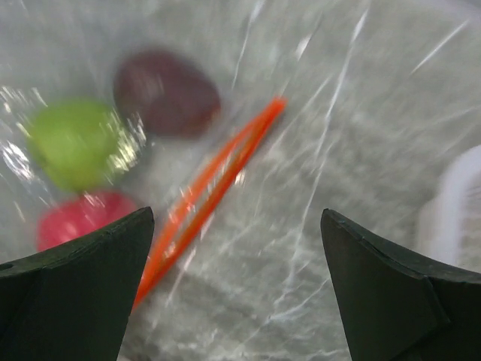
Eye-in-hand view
- Find the left/right offset of the dark maroon apple relative to the tips of the gripper.
- 8.1cm to the left.
- Along the gripper's pointing direction, would the dark maroon apple lie beyond a 30cm advance?
- No.
